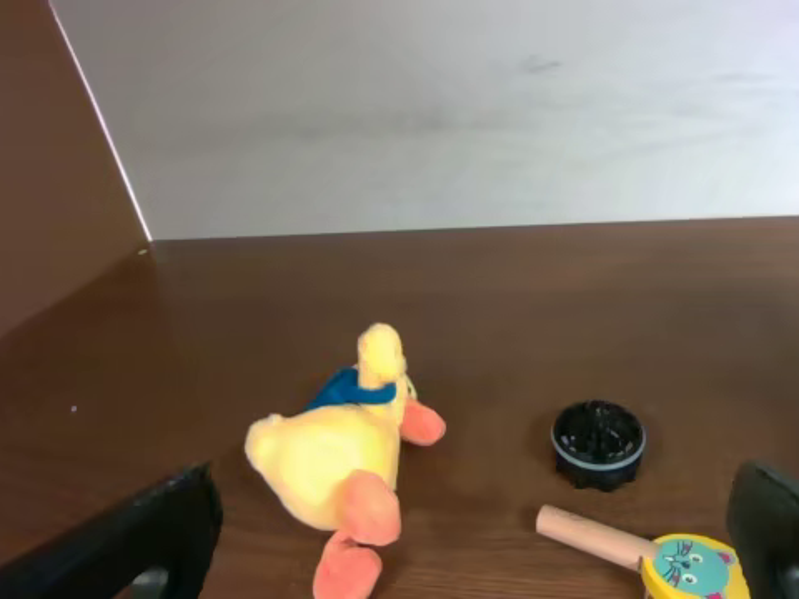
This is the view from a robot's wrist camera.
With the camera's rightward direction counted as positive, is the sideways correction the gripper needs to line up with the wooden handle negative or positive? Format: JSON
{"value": "positive"}
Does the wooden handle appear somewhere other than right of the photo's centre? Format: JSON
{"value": "no"}
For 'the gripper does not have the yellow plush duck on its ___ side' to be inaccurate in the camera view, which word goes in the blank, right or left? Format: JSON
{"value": "left"}
